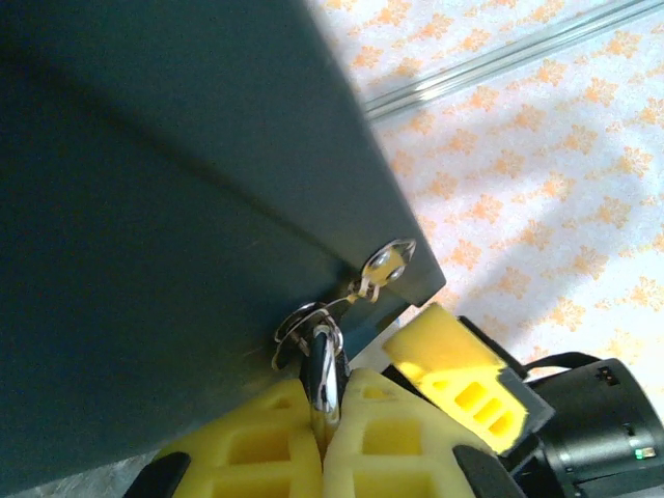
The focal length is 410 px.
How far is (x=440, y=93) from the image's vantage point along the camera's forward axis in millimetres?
806

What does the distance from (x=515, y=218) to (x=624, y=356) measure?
0.276 metres

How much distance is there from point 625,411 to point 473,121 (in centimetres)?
68.1

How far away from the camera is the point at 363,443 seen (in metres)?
0.070

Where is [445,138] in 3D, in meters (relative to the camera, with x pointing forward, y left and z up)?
(0.801, -0.234, 0.219)

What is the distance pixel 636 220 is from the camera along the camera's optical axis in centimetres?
66.7

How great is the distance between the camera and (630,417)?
20.5cm

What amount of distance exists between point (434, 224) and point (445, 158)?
0.441 ft

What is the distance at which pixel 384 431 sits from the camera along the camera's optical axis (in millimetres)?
71

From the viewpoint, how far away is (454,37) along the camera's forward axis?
71.5cm

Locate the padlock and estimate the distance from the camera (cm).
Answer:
(325, 364), 7.3 cm

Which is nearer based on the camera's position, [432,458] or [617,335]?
[432,458]

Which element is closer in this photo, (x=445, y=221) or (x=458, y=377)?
(x=458, y=377)

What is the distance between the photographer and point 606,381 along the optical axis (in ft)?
0.717

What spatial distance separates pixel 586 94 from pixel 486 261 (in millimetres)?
351

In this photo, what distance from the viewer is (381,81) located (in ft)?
2.573

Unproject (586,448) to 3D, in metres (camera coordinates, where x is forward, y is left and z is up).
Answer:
(0.208, -0.134, -0.103)

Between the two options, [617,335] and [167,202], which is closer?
[167,202]

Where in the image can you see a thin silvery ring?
(299, 322)
